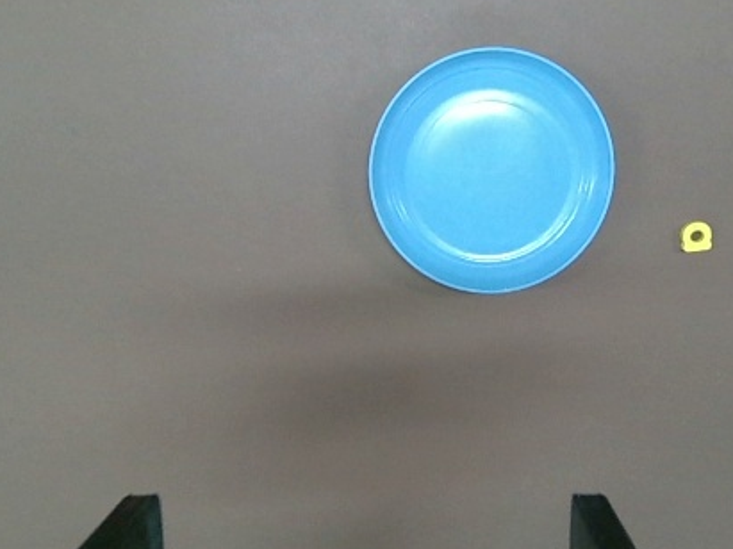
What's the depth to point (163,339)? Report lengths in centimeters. 61.0 cm
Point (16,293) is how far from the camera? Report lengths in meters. 0.608 m
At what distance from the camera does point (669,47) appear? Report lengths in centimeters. 54.2 cm
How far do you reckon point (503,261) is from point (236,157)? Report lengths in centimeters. 23.8 cm
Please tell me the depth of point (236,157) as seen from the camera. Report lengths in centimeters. 57.6 cm
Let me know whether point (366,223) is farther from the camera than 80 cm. No
